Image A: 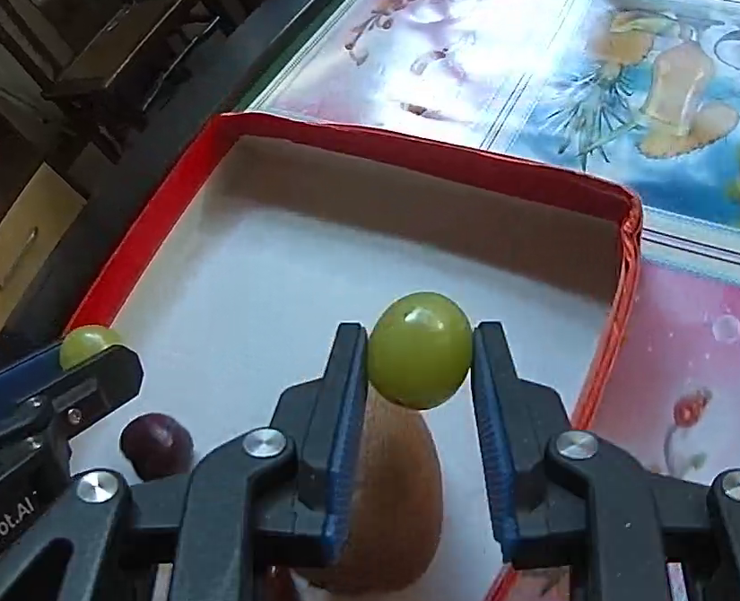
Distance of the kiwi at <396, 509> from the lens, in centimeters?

Maybe 13.1 centimeters.

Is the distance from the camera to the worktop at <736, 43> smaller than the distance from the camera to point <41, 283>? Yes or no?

yes

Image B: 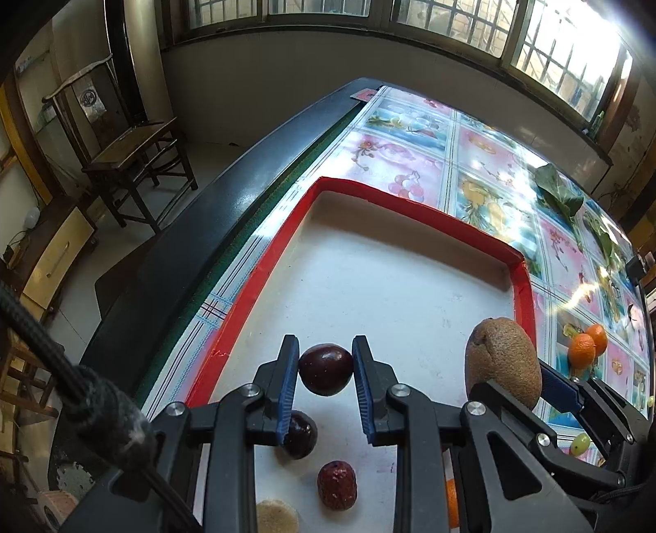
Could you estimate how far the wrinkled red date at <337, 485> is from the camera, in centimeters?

Roughly 9.7 centimeters from the viewpoint.

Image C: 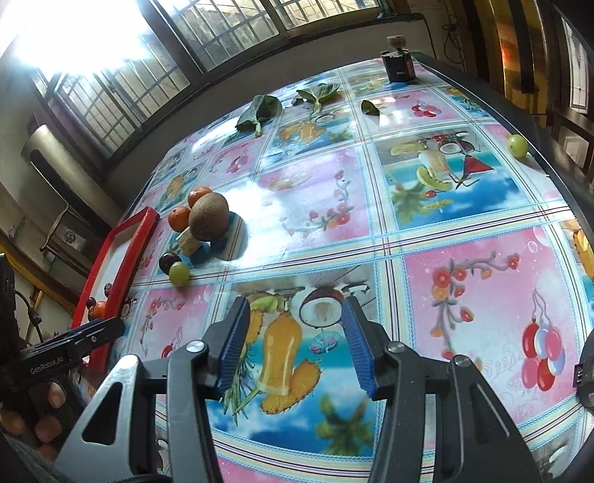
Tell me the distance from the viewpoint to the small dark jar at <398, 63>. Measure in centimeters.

Close to 29.5 centimeters.

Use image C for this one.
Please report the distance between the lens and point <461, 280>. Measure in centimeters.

11.8 centimeters or so.

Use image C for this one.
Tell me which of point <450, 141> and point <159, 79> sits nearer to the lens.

Point <450, 141> is nearer.

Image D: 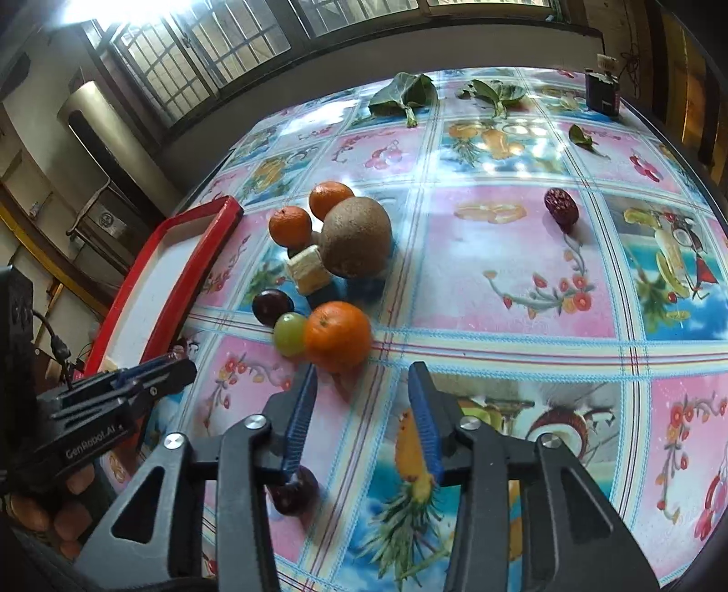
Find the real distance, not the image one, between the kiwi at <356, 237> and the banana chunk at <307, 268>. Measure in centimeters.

Just about 4.0 centimeters.

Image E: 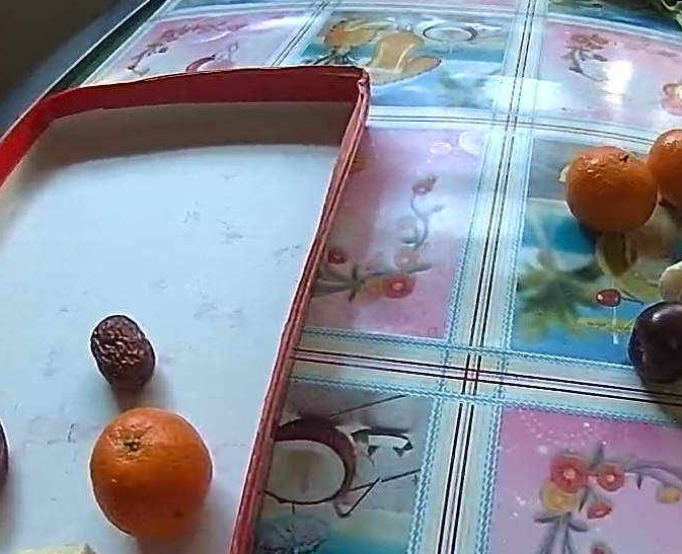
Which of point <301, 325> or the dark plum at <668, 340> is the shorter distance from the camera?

The dark plum at <668, 340> is closer.

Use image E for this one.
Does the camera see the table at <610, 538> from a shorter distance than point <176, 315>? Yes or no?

yes

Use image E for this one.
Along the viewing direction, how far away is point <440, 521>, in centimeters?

It's about 16.7 centimeters away.

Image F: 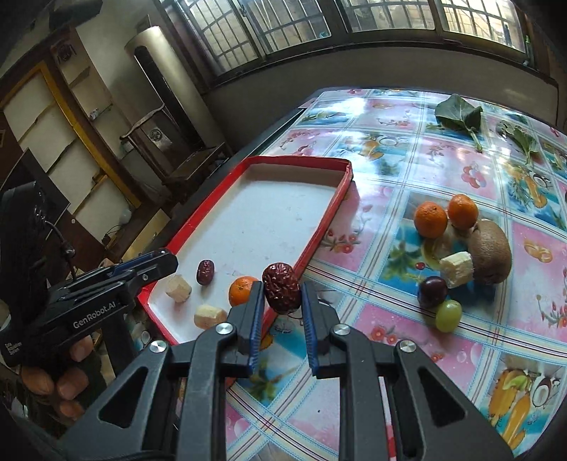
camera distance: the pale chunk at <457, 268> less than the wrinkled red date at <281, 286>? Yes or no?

no

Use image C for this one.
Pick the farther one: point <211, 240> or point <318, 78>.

Point <318, 78> is deeper.

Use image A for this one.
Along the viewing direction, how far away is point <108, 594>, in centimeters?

Point <108, 594> sits about 5.9 centimeters away.

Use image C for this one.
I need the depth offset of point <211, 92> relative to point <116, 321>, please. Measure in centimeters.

Point <211, 92> is farther by 95.5 centimeters.

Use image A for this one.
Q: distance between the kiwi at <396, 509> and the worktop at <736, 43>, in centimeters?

About 23.3 centimeters, straight-line.

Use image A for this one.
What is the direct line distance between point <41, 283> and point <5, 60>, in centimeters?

About 165.2 centimeters apart.

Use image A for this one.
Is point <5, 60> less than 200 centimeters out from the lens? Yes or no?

yes

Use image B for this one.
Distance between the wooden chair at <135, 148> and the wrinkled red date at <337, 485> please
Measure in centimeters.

Estimated: 123.9 centimeters.

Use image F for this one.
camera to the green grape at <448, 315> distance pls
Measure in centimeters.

Estimated at 12.0 centimeters.

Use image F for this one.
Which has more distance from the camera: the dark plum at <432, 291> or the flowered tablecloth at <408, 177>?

That's the flowered tablecloth.

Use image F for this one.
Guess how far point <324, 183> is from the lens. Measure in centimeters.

It's about 29.1 centimeters away.

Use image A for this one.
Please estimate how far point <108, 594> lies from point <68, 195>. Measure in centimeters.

It's about 169.3 centimeters.

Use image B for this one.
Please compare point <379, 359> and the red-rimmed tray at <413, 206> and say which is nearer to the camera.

Point <379, 359> sits closer.

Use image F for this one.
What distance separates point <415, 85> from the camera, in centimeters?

The depth is 80.5 centimeters.

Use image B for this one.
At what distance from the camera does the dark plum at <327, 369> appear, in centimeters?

The depth is 10.8 centimeters.

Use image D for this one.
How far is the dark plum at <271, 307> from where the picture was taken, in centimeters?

Estimated at 17.5 centimeters.

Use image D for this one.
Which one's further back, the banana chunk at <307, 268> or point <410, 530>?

The banana chunk at <307, 268> is farther.

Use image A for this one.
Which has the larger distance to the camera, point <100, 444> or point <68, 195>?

Point <68, 195> is further away.

